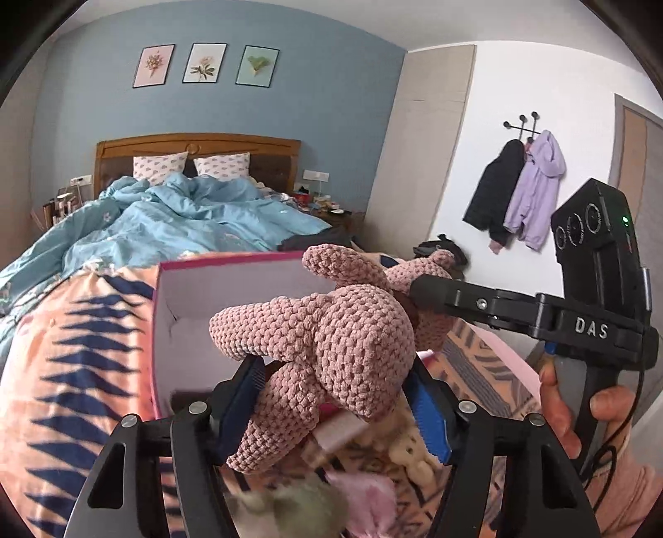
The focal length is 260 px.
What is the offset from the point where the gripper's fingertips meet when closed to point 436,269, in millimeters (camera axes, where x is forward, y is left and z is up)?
(14, -62, 48)

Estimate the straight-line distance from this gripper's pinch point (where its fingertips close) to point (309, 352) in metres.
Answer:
0.04

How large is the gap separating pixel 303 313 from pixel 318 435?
154 mm

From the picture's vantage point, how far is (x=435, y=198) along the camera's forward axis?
71.25 inches

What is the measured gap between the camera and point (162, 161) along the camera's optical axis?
1366mm

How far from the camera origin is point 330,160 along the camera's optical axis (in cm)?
213.1

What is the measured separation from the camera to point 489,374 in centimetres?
40.3

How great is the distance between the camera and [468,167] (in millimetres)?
1508

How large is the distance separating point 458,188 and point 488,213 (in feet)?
1.31

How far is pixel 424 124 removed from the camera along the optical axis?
1.74 metres

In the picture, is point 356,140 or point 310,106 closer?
point 310,106

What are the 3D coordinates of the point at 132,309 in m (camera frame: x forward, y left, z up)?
(0.335, 0.340, -0.030)

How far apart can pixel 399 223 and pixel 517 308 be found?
225.3cm

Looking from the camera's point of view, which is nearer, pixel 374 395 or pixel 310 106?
pixel 374 395

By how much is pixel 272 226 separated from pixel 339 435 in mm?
983

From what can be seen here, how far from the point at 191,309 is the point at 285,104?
207.5 centimetres

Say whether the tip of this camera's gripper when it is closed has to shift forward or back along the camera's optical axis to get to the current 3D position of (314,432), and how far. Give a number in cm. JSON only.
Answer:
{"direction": "forward", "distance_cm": 6.5}

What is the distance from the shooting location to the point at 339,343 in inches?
3.41

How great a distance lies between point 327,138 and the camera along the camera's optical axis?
1.99m

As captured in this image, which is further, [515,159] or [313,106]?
[313,106]

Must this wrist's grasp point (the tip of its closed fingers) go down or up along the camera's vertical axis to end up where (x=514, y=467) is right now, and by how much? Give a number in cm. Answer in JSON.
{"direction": "down", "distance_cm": 1.9}

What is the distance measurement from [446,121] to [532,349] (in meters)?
1.78

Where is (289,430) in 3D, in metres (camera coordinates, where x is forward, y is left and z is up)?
(0.090, 0.017, -0.055)

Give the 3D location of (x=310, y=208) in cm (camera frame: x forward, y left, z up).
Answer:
(210.5, 19.1, 71.6)

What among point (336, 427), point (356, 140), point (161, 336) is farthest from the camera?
point (356, 140)

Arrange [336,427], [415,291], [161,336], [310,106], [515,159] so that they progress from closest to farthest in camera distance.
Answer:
[415,291] → [336,427] → [161,336] → [515,159] → [310,106]

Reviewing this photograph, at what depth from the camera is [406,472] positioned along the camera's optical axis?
235mm
